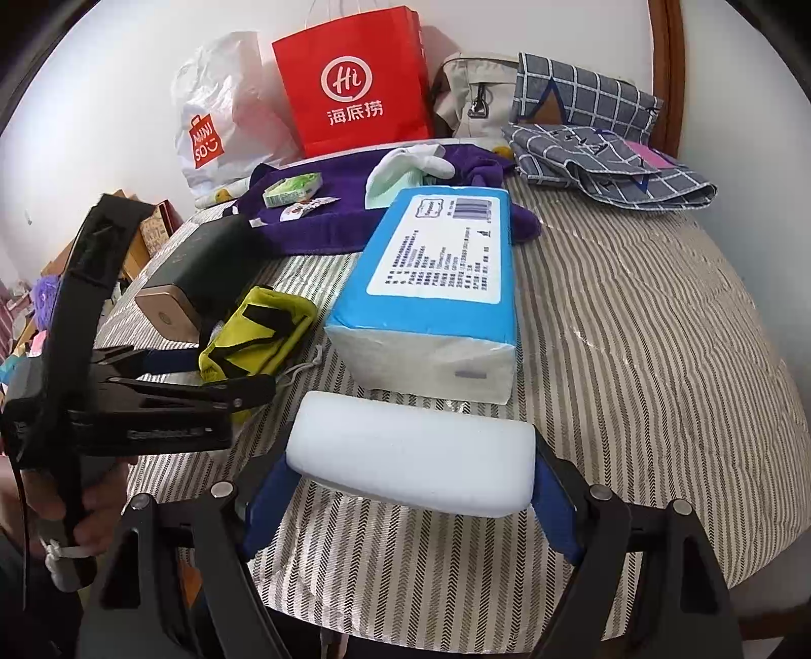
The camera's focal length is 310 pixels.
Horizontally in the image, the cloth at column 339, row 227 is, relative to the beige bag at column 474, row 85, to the left.
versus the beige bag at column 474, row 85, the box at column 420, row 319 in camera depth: closer
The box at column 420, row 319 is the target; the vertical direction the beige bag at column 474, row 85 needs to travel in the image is down.
